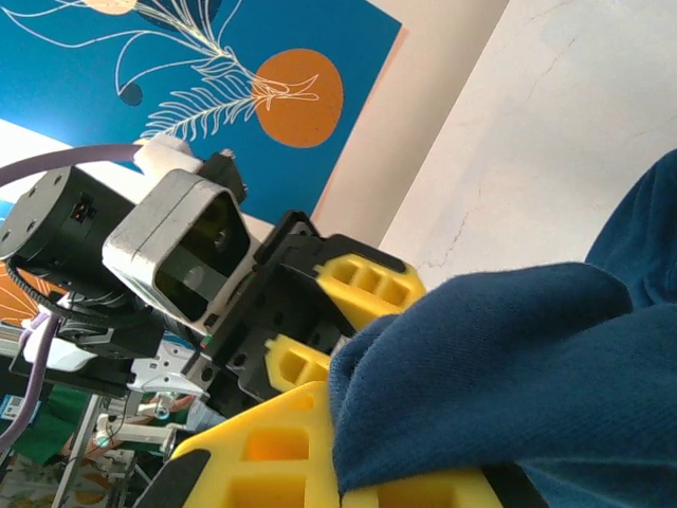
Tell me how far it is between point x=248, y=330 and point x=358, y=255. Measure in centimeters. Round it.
approx. 6 cm
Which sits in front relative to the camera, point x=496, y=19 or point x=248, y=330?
point x=248, y=330
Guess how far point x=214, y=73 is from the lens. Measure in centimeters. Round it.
approx. 66 cm
